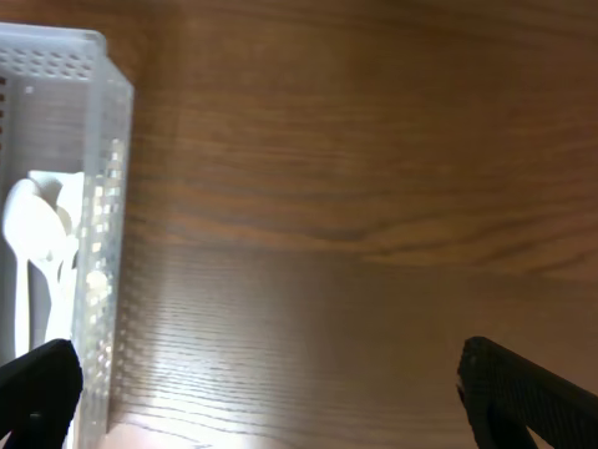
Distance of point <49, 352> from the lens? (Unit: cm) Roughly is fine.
8cm

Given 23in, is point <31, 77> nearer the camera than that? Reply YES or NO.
YES

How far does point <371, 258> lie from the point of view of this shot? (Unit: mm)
355mm

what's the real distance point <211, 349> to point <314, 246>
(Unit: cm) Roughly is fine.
13cm

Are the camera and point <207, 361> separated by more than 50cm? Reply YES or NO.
NO

